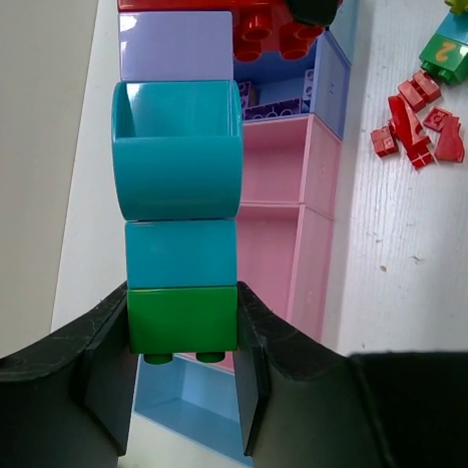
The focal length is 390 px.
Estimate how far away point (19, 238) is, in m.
0.578
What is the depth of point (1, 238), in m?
0.556
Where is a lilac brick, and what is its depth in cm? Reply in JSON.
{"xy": [164, 45], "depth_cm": 10.7}
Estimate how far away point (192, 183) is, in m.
0.098
